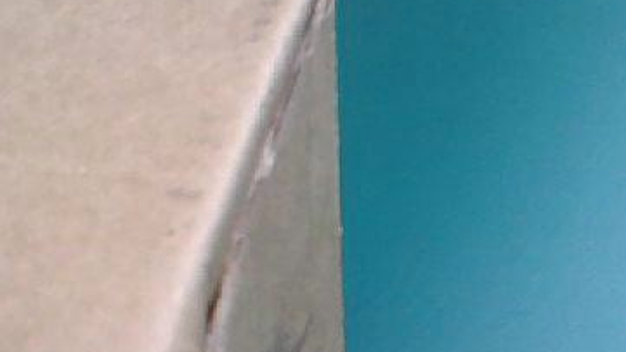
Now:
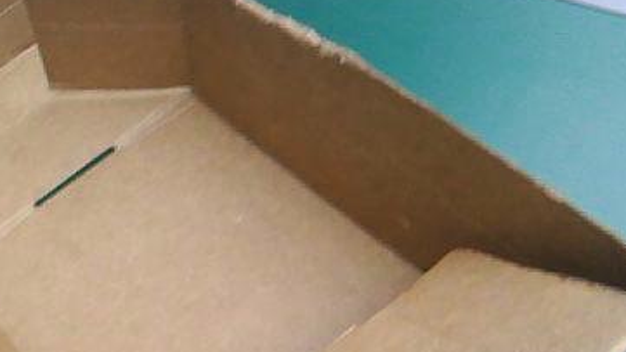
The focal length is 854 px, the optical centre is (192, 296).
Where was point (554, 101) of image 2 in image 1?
out of view
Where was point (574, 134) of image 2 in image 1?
out of view
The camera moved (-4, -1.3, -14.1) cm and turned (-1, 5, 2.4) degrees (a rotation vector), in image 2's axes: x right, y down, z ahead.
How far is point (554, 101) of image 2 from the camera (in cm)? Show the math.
Match in image 1: out of view, so can't triangulate
Depth ≈ 48.2 cm
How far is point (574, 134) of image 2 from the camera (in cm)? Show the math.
Match in image 1: out of view, so can't triangulate
Depth ≈ 46.8 cm
